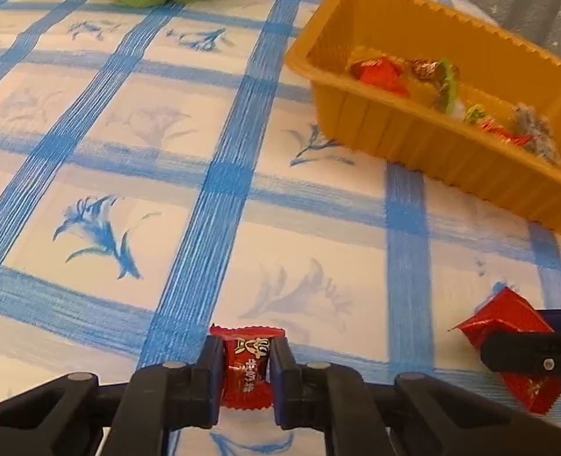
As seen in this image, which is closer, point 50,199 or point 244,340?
point 244,340

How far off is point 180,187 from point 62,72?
174mm

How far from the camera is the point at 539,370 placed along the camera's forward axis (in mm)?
157

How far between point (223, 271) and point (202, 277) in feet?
0.04

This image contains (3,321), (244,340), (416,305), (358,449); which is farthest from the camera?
(416,305)

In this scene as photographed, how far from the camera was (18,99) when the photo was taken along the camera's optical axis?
0.946 ft

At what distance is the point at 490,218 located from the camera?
28.5cm

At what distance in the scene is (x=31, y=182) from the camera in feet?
0.79

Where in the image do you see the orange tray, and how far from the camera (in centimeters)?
(434, 161), 28.0 centimeters

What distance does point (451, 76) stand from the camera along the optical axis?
1.051 feet

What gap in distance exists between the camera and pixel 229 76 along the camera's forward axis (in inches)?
13.34

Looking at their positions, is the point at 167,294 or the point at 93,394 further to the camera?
the point at 167,294

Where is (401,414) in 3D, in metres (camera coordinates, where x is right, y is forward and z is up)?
(0.027, 0.087, -0.041)

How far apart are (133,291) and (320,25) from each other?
218 millimetres

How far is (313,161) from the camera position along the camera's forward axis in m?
0.29

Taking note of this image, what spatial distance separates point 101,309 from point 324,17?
251mm

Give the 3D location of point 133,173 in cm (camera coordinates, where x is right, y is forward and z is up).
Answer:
(-9.1, 25.8, 3.5)

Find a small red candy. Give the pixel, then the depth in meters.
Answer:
(246, 367), 0.141 meters

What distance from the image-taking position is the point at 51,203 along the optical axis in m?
0.23
